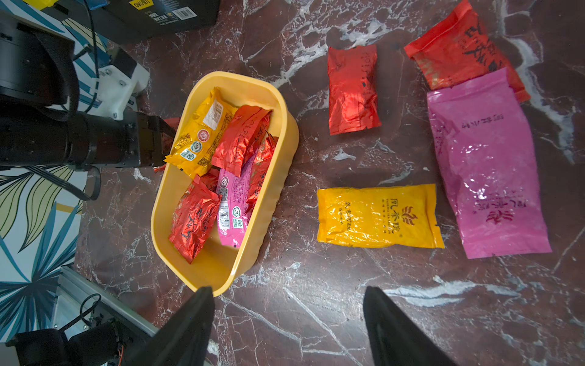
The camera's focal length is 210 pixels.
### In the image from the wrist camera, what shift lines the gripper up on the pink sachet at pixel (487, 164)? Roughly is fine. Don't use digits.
Right by sixteen centimetres; up by three centimetres

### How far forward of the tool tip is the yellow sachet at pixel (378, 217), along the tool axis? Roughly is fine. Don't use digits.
Ten centimetres

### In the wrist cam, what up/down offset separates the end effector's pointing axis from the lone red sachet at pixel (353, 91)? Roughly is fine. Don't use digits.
Up by seven centimetres

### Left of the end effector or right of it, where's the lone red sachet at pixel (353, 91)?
Right

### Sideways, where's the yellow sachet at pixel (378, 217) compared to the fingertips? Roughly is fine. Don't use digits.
Right by nine centimetres

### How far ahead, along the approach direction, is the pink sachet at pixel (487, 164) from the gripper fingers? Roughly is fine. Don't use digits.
Nine centimetres

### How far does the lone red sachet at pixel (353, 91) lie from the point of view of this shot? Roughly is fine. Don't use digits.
Twenty-two centimetres

